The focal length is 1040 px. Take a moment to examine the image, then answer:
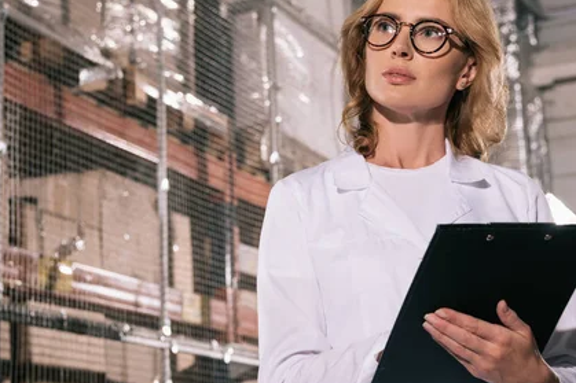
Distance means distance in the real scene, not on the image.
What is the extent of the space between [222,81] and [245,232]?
77 centimetres

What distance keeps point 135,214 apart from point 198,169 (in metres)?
0.62

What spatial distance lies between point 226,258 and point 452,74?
3.25 meters

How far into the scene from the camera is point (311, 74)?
585cm

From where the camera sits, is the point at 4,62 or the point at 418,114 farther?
the point at 4,62

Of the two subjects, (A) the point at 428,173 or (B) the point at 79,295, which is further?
(B) the point at 79,295

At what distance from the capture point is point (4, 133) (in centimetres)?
385

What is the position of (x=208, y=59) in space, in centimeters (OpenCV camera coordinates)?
(-39, -64, 501)

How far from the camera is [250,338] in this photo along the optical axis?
16.8 feet

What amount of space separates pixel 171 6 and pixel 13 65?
115cm

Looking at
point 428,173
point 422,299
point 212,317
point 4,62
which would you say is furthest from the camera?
point 212,317

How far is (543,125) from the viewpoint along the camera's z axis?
742 centimetres

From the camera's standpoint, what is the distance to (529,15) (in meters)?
7.43

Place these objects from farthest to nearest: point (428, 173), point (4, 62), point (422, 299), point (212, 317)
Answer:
point (212, 317) > point (4, 62) > point (428, 173) > point (422, 299)

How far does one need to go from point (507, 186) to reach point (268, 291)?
477 mm

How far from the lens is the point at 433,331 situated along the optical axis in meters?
1.32

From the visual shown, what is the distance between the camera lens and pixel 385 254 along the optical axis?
155 centimetres

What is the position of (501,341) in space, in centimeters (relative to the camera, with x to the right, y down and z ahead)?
(28, 19, 134)

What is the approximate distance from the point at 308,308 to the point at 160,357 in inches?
120

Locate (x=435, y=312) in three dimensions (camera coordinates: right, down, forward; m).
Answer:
(0.19, 0.16, 1.33)

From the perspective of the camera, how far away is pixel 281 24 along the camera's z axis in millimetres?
5611

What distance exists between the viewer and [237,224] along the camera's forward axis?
16.7 ft

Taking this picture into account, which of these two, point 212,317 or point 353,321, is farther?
point 212,317
